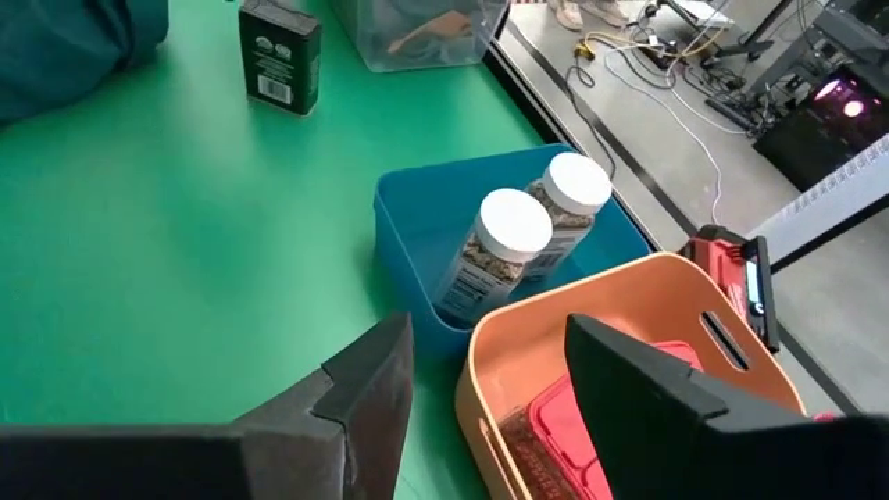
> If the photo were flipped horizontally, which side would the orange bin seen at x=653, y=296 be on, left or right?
left
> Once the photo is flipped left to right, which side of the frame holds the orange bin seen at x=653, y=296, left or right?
left
